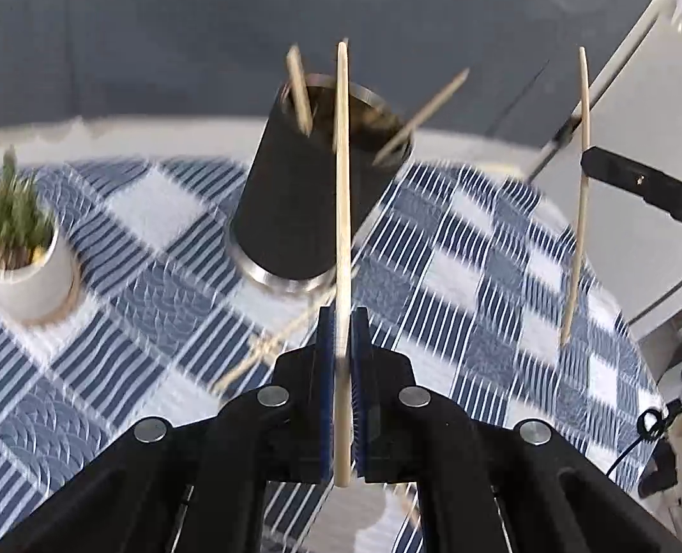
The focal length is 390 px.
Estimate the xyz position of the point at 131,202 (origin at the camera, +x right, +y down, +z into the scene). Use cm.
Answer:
(-19.9, -6.5, 33.2)

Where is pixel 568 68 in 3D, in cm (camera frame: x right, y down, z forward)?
(44.7, -38.6, 59.0)

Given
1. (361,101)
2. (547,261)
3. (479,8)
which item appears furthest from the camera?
(547,261)

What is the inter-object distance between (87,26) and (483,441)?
0.421 meters

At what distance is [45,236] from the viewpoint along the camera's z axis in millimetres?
207

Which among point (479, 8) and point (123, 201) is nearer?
point (123, 201)

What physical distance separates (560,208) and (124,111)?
3.134ft

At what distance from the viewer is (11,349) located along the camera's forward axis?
8.60 inches

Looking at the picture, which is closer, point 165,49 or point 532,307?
point 165,49

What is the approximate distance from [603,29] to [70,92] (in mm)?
868

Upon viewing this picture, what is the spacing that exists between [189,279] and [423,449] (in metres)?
0.291

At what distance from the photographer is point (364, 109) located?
30.1 centimetres

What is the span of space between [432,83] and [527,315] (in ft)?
1.169

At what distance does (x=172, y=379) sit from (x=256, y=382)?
0.066 metres

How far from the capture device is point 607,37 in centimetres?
54.3

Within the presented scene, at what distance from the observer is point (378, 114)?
299 millimetres

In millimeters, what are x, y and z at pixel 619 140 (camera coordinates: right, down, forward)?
(650, -291, 707)

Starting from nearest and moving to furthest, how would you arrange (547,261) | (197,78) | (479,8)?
(197,78), (479,8), (547,261)

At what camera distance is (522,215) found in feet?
2.003

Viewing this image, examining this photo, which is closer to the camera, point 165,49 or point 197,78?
point 165,49

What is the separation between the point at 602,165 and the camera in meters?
0.186

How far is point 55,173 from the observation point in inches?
11.96

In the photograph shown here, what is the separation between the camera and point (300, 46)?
386 millimetres
